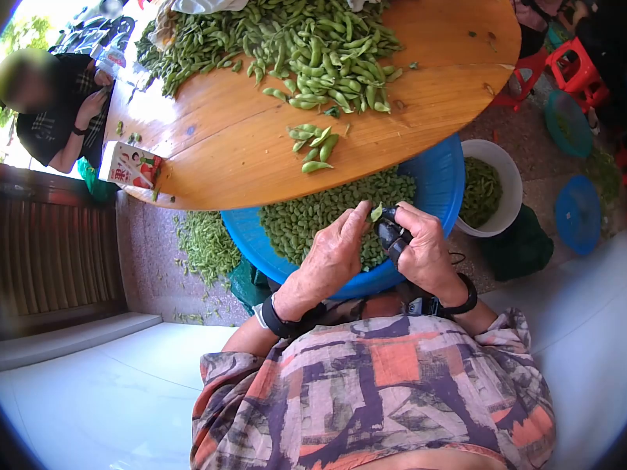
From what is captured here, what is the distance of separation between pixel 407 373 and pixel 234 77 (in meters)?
0.490

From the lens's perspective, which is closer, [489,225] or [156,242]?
[489,225]

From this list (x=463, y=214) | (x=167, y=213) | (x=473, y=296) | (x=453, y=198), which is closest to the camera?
(x=473, y=296)

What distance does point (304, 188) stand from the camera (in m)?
0.304

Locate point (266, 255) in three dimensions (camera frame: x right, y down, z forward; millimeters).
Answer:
(-81, 36, 409)

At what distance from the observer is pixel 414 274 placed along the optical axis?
257 millimetres

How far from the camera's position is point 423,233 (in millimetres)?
247

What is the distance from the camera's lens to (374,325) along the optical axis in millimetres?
285

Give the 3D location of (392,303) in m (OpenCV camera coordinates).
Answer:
(0.117, 0.103, 0.334)

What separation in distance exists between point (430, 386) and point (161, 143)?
0.548 meters

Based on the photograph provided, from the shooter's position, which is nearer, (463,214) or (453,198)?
(453,198)

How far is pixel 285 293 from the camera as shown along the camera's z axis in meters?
0.317

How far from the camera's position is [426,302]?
30.9 cm

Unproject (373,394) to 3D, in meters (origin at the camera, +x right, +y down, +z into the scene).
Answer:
(0.061, 0.168, 0.206)

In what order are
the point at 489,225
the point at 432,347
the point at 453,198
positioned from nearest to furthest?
the point at 432,347
the point at 453,198
the point at 489,225

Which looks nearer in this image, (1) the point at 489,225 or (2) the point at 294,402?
(2) the point at 294,402

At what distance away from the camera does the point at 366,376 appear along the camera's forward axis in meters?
0.229

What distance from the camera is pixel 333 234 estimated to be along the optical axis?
279mm

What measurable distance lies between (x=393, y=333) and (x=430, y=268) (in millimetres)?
92

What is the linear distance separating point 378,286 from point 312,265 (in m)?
0.131

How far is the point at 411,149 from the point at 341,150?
0.091 metres

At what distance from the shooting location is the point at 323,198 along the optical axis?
0.436 m

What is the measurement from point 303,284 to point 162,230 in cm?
134.3
